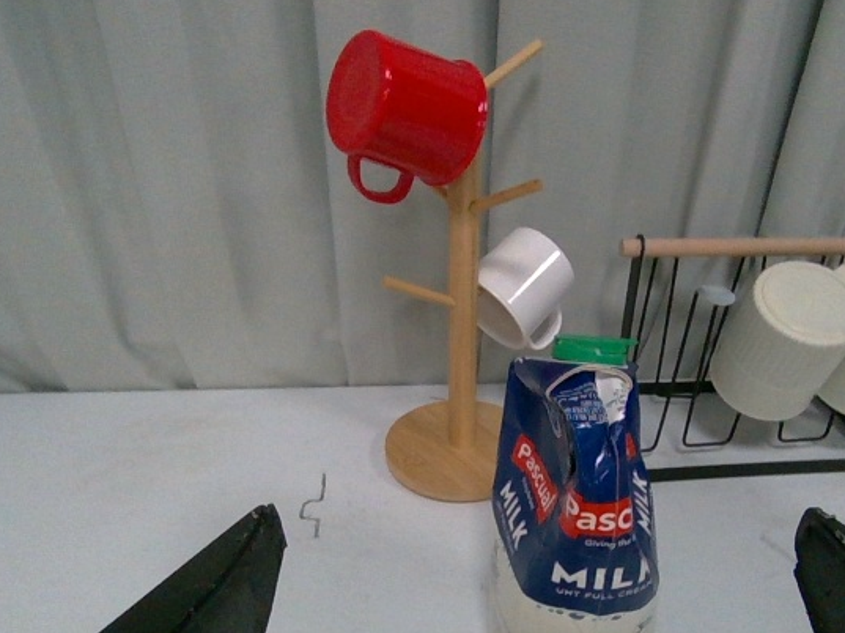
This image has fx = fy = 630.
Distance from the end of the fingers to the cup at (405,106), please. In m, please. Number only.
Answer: 0.281
